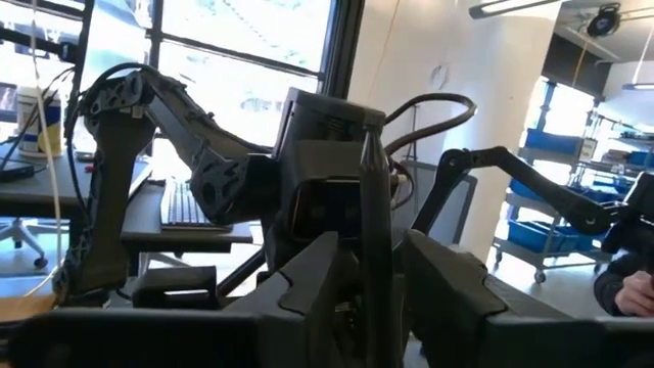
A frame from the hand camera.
Q1. Estimate the camera's range to the point at (211, 243).
(A) 1.4 feet (B) 2.9 feet (C) 0.7 feet (D) 6.0 feet
A1. B

Q2. Check the photo: how much farther is the point at (637, 224) than the point at (298, 327)?
(A) 0.4 feet (B) 1.5 feet (C) 0.8 feet
A2. B

Q3. Where along the depth axis is the point at (582, 280), counting from the camera?
(A) 8.2 feet (B) 12.0 feet
A3. B

Q4. What's the camera depth reading for the point at (636, 113)?
(A) 15.1 feet (B) 8.7 feet (C) 26.1 feet (D) 5.1 feet
A4. A

